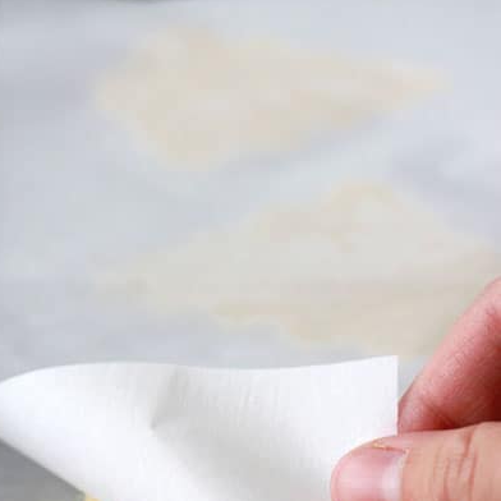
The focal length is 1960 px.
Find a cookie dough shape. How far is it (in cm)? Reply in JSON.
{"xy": [246, 93], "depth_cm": 51.5}
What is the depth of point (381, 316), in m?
0.425
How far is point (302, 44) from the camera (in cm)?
53.0
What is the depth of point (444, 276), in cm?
43.5
